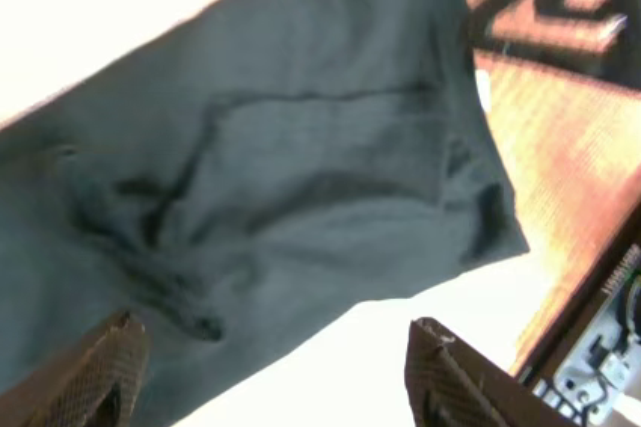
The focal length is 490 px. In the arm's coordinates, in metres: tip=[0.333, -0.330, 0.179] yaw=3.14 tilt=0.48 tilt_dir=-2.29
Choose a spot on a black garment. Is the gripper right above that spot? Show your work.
Black garment: pixel (255, 183)
Going straight down, the gripper lands at: (168, 191)
Offset right in the picture ~ 0.050 m
Offset up in the picture ~ 0.002 m
Picture right, in the arm's axes = (cos(yaw), sin(yaw)) = (cos(3.14), sin(3.14)) = (-1.000, 0.002)
Picture up, in the arm's axes = (-sin(yaw), cos(yaw)) = (-0.002, -1.000)
Move = offset right * picture right + offset up * picture up = 0.050 * (-1.000, 0.002) + 0.002 * (-0.002, -1.000) = (-0.050, -0.002) m
Goal = tip + move = (0.333, -0.330) + (-0.050, -0.002) = (0.283, -0.332) m
Length of the move = sqrt((-0.050)**2 + (-0.002)**2) = 0.050 m
Lined up (within 0.02 m)? 0.050 >= 0.02, so no
